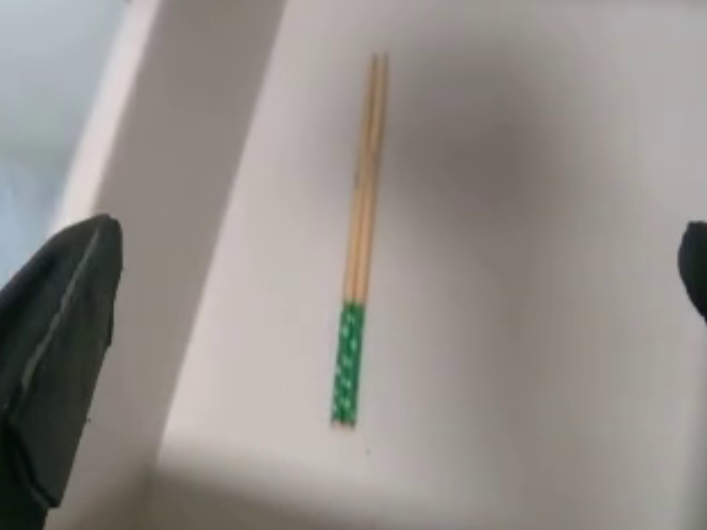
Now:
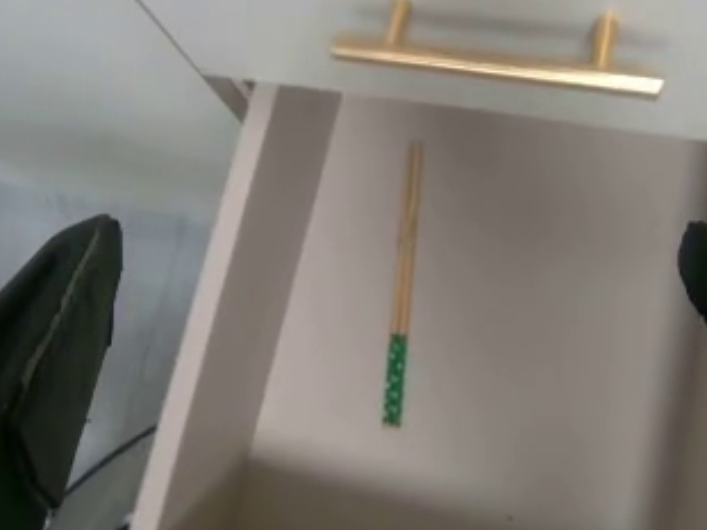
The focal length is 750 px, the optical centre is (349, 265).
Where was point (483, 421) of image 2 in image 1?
[467, 419]
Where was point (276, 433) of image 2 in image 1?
[190, 436]
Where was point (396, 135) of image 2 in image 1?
[357, 48]
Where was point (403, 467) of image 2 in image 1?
[358, 481]
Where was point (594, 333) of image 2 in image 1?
[618, 298]
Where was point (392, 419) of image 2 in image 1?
[343, 417]
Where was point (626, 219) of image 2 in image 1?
[659, 147]
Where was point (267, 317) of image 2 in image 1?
[176, 276]
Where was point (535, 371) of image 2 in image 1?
[538, 351]
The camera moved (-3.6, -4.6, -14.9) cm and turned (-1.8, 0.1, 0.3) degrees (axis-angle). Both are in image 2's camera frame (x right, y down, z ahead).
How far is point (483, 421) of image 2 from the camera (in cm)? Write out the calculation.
Match in image 1: (467, 419)
Lens distortion: small
Without the rotation = (467, 419) rotated by (1.8, -0.1, -0.3) degrees = (466, 394)
Disparity in y = 394 − 421 = -27 px
Pixels from centre = 394 − 265 = 129 px
Depth = (focal length × move down − pixels from centre × move ahead) / disparity = (750 × (-4.6) − 129 × (-14.9)) / (-27) = (-3450 − (-1922.1)) / (-27) = -1527.9 / (-27) = 56.6 cm
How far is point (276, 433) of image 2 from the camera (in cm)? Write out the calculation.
Match in image 1: (190, 436)
Lens distortion: small
Without the rotation = (190, 436) rotated by (1.8, -0.1, -0.3) degrees = (191, 412)
Disparity in x = 191 − 276 = -85 px
Pixels from centre = 191 − 349 = -158 px
Depth = (focal length × move right − pixels from centre × move ahead) / disparity = (750 × (-3.6) − (-158) × (-14.9)) / (-85) = (-2700 − 2354.2) / (-85) = -5054.2 / (-85) = 59.5 cm
